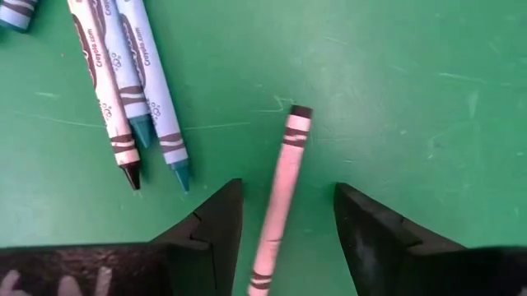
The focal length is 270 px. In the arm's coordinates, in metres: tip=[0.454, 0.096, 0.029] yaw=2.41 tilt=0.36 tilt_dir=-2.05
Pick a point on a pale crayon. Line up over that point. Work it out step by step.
Pale crayon: pixel (279, 181)
Where the gripper would land: (290, 194)
Offset right in the picture ≈ -0.005 m
Offset up in the picture ≈ 0.005 m
Picture right, in the arm's axes = (cos(yaw), sin(yaw)) = (cos(2.41), sin(2.41)) = (-0.744, 0.668)
Picture up, in the arm's axes = (-sin(yaw), cos(yaw)) = (-0.668, -0.744)
Move = offset right · picture right + offset up · picture up = -0.005 · (-0.744, 0.668) + 0.005 · (-0.668, -0.744) = (0.000, -0.007) m
Target = tip + move = (0.454, 0.096) + (0.000, -0.007) = (0.454, 0.089) m
Distance to move = √(0.000² + (-0.007)²) = 0.007 m
Already lined up (within 0.02 m)? 0.007 < 0.02, so yes
